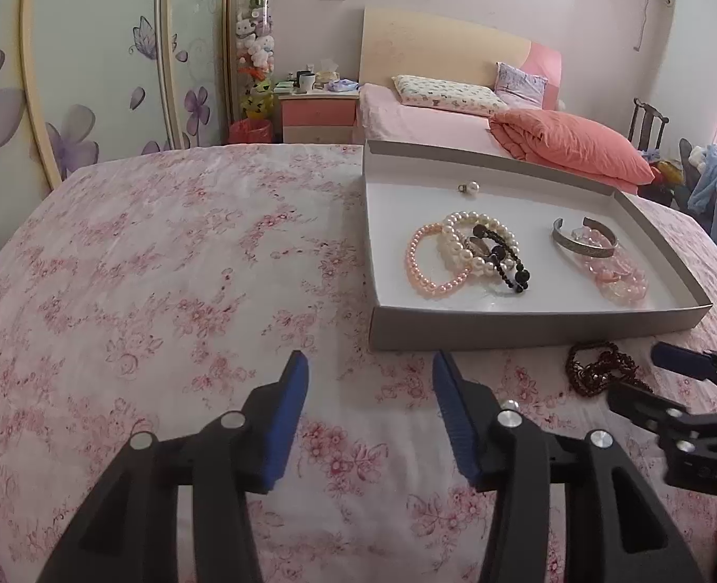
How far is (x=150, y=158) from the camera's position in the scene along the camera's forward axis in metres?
0.330

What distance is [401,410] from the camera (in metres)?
0.146

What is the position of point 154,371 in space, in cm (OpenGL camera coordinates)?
(-11.1, -4.4, -14.6)

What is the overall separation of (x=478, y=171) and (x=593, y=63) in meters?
2.794

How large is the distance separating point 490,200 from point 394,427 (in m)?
0.237

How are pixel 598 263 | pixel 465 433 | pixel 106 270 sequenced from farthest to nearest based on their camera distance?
pixel 598 263 → pixel 106 270 → pixel 465 433

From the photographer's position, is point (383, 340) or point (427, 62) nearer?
point (383, 340)

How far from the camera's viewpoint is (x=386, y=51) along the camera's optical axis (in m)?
1.632

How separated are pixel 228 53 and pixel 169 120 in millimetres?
847

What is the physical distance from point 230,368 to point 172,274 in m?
0.090

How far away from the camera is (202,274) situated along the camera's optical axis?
19.8 cm

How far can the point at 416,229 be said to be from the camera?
0.243m

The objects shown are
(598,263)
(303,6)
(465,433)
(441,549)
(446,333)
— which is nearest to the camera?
(465,433)

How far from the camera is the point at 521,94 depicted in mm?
1687

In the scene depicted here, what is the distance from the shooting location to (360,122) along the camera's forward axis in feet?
5.034

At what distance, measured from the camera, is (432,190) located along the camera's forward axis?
28.7cm

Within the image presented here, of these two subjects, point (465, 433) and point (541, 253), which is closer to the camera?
point (465, 433)

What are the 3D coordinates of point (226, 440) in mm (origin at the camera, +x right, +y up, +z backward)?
(-33, -37, -69)

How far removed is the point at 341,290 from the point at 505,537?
0.166 metres

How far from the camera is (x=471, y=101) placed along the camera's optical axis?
1.499 m

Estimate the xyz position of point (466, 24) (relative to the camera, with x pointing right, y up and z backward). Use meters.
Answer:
(0.692, 1.742, -1.483)

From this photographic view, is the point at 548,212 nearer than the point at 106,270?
No

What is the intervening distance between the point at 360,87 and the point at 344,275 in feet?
6.515
